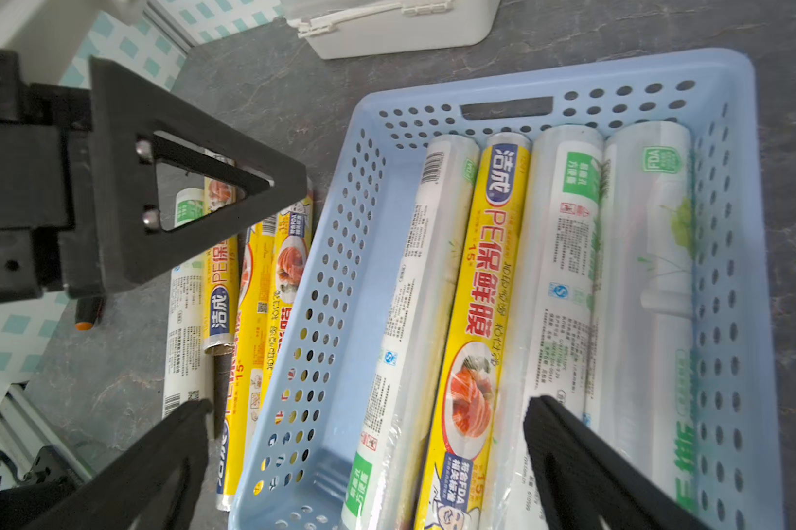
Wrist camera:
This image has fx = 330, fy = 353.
Seen from the wrist camera, the roll located at [466, 395] is offset from the fingertips by 69mm right.
To line the gripper up with the light-blue basket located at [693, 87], it needs to move 201mm right.
The distance separating the plastic wrap located at [379, 506] from the fingertips is 168mm.
To be level with the roll located at [466, 395], the gripper must still advance 95mm.
Looking through the camera, the light-blue basket is about 200mm away.
